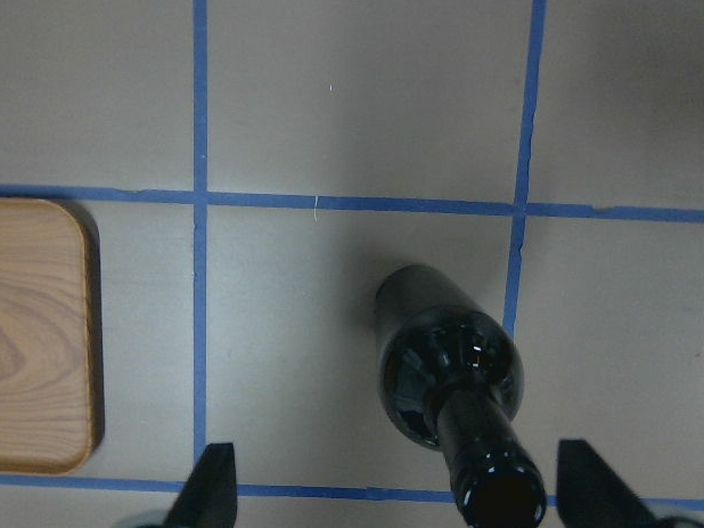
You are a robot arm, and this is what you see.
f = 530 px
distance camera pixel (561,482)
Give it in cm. About 14.5 cm.
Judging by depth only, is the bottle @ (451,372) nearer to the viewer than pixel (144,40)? Yes.
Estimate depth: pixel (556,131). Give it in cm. About 38.7 cm.
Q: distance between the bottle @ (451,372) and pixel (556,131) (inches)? About 9.3 in.
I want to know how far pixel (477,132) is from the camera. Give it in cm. About 38.8 cm.
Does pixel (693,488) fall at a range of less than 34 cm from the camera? No.
